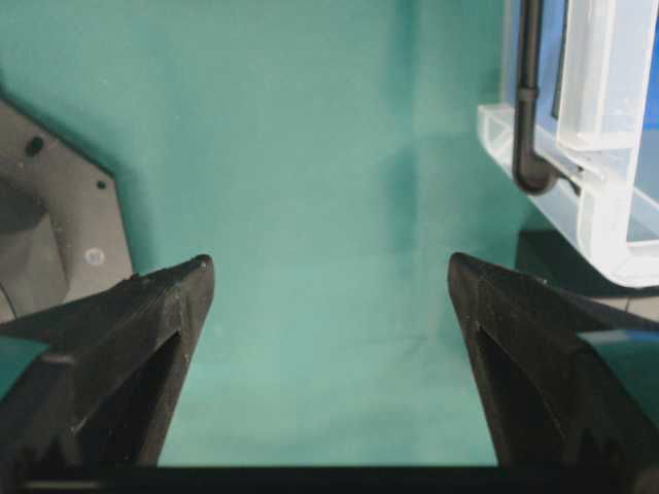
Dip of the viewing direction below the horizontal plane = 63 degrees
